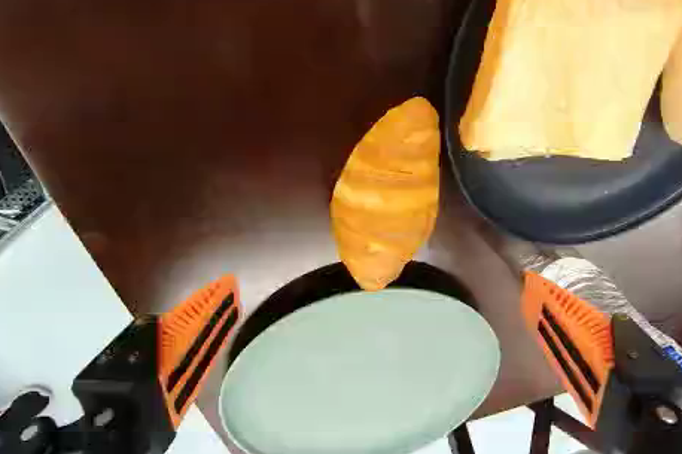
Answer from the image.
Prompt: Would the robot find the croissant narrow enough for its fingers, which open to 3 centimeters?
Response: no

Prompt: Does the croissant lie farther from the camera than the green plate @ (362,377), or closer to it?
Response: closer

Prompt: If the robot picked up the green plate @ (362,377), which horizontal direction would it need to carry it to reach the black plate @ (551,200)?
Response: right

